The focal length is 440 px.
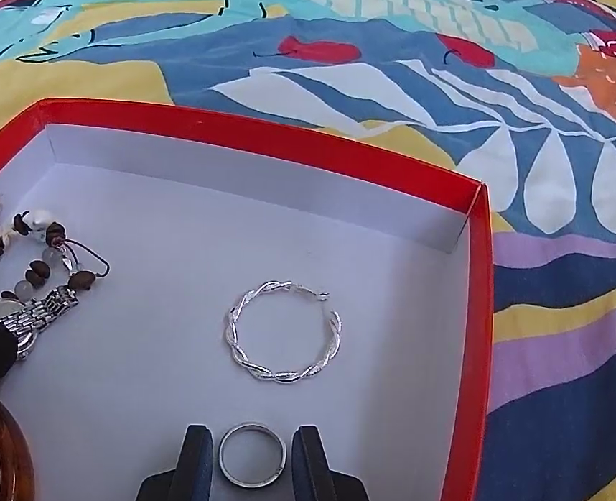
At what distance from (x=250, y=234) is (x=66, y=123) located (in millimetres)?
107

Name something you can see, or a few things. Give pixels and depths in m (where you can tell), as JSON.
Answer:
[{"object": "twisted silver hoop", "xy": [283, 341]}, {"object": "red-rimmed cardboard box", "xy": [482, 340], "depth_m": 0.114}, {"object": "plain silver ring", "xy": [253, 455]}]

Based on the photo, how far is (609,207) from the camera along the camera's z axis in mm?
213

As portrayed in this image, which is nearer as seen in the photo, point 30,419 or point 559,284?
point 30,419

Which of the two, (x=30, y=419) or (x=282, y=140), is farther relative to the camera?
(x=282, y=140)

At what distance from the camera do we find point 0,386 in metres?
0.120

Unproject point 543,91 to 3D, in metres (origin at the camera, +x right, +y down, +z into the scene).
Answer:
(0.202, -0.142, 0.324)

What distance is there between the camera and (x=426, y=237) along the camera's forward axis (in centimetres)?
17.6

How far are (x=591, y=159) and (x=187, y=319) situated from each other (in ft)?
0.883

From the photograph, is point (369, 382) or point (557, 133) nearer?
point (369, 382)

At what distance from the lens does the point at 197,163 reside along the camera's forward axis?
0.605 feet

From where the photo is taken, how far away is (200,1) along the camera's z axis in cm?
40.5

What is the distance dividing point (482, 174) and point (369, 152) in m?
0.084

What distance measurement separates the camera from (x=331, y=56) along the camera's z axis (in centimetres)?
31.1

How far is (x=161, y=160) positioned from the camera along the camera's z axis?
0.187m

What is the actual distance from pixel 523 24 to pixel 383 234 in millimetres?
493

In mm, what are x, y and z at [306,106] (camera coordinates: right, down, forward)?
(1, -81, 240)

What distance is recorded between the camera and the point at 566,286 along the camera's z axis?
0.554ft
